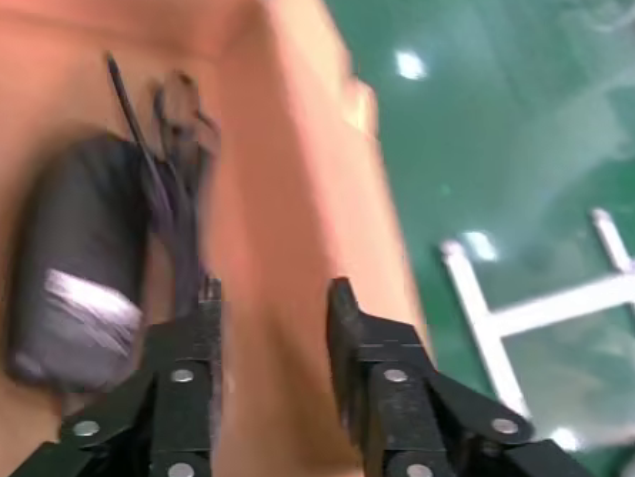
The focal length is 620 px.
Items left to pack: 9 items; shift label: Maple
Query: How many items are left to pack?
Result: 9 items
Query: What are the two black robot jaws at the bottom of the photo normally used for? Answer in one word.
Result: Grasping
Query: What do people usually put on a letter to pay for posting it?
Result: A postage stamp
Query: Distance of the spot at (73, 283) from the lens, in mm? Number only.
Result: 228
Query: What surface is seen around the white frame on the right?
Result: A shiny green floor
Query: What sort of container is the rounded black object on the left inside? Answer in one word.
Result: Box
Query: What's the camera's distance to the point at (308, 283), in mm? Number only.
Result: 293
